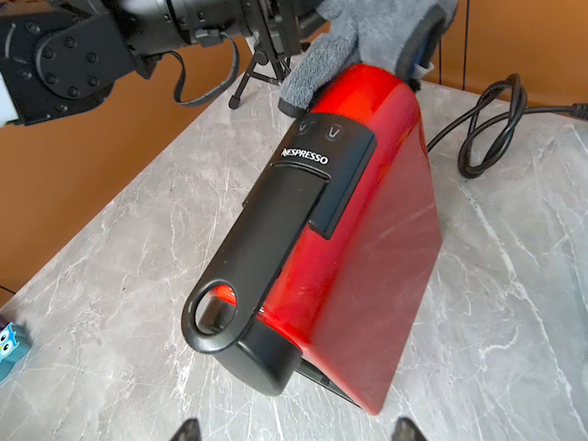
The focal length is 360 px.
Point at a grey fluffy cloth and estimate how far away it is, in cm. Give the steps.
Pixel: (389, 13)
Opposite edges: (321, 3), (432, 52)
Apparent size = sqrt((432 - 321)^2 + (52 - 3)^2) = 121 px
Actual size: about 8.0 cm
Distance = focal length * actual size / apparent size = 360 * 8.0 / 121 = 23.8 cm
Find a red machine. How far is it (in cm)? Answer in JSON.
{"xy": [306, 296], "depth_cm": 18.0}
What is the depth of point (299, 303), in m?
0.177
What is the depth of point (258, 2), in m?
0.238
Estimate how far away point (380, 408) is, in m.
0.311
